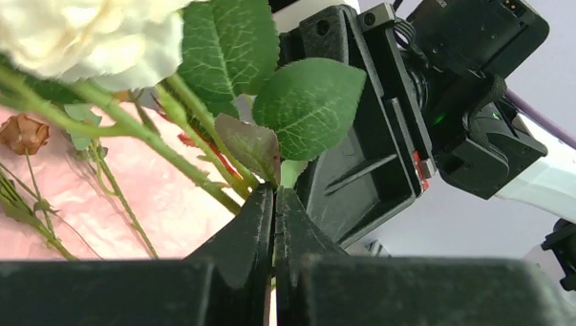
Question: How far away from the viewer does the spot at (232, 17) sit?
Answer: Approximately 12.7 centimeters.

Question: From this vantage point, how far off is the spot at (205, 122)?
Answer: Approximately 13.4 centimeters.

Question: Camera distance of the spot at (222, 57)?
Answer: Approximately 13.0 centimeters.

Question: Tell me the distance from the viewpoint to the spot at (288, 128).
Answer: Approximately 13.7 centimeters.

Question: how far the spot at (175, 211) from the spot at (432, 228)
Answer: Approximately 53.7 centimeters.

